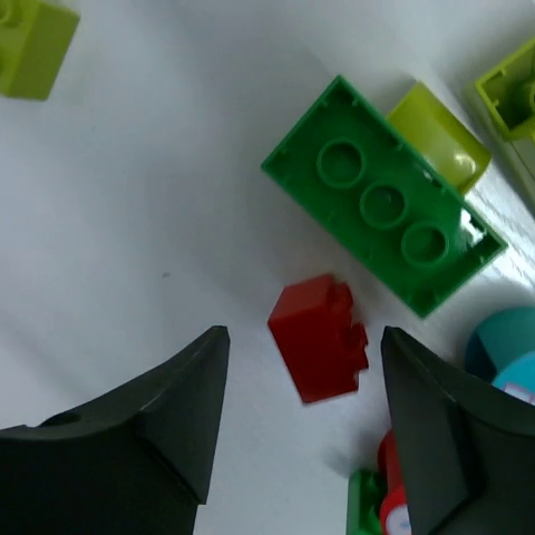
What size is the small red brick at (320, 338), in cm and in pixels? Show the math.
True size: about 4.1 cm
Opposite edges: (300, 282), (341, 394)
Size in pixels = sqrt((341 - 300)^2 + (394 - 282)^2) = 119 px
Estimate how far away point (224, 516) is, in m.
0.200
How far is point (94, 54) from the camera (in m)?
0.143
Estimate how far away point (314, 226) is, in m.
0.153
